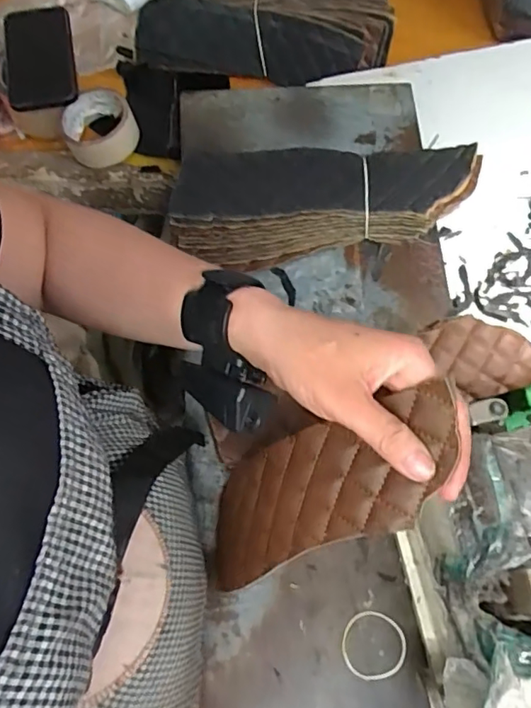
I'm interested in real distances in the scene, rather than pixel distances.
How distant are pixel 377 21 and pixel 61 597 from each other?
0.654m

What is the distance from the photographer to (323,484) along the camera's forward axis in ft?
1.028

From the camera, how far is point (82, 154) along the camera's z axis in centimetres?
66.6

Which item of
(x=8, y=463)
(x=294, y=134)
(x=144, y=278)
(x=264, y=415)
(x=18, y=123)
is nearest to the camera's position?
(x=8, y=463)

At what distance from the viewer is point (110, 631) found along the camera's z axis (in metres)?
0.300

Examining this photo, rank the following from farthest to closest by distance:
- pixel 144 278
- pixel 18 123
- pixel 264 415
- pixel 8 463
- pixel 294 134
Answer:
pixel 18 123 → pixel 294 134 → pixel 264 415 → pixel 144 278 → pixel 8 463

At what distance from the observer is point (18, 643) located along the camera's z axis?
20.2 cm

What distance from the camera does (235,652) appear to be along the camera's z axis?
428 mm

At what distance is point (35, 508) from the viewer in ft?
0.736

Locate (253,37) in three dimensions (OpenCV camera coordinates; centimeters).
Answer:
(-1.5, -37.5, 65.1)

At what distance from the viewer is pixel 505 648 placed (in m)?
0.307

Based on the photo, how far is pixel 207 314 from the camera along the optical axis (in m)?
0.320

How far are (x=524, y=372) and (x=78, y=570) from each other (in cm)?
36.4

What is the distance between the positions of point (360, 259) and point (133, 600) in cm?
36.3

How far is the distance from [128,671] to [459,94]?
613 millimetres

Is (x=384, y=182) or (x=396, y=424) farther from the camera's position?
(x=384, y=182)

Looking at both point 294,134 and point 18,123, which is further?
point 18,123

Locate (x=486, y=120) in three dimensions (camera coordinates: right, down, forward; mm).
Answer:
(234, -247, 581)

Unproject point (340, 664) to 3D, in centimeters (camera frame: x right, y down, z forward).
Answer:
(5.7, 23.7, 41.9)

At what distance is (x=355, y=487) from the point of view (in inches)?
11.81

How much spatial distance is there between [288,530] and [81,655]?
140 millimetres
